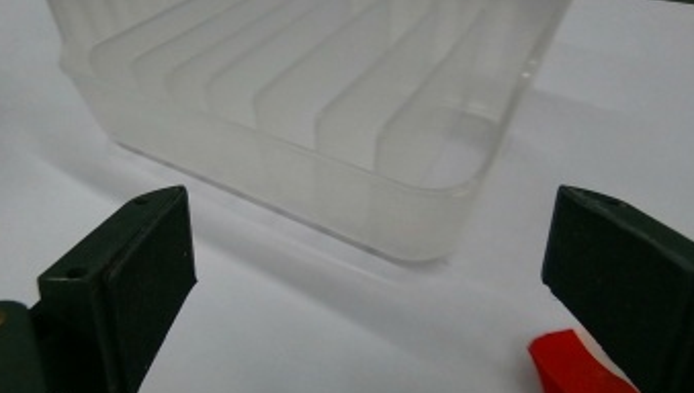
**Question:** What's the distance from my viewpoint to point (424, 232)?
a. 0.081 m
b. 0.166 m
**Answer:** b

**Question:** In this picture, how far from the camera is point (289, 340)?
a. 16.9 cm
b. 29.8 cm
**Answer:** a

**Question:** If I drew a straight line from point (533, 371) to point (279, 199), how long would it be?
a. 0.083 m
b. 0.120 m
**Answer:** b

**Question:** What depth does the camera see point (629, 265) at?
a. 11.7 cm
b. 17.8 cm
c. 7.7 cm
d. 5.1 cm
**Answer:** c

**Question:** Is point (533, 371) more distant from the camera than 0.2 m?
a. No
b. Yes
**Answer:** a

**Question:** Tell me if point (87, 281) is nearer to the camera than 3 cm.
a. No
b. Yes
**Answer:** a

